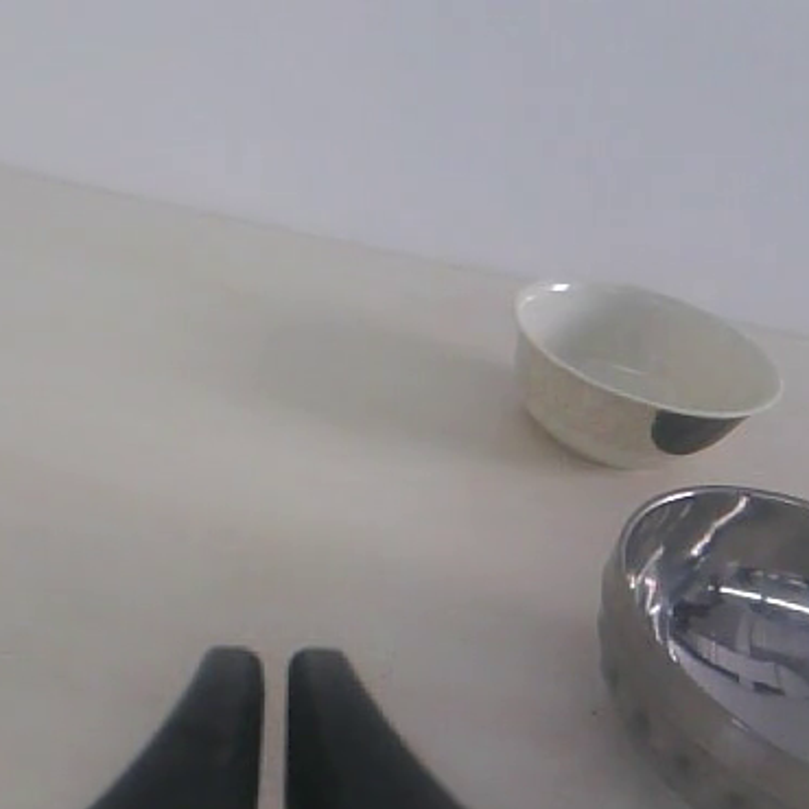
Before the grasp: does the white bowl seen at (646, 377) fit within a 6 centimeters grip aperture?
no
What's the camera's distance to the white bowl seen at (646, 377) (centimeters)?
54.1 centimeters
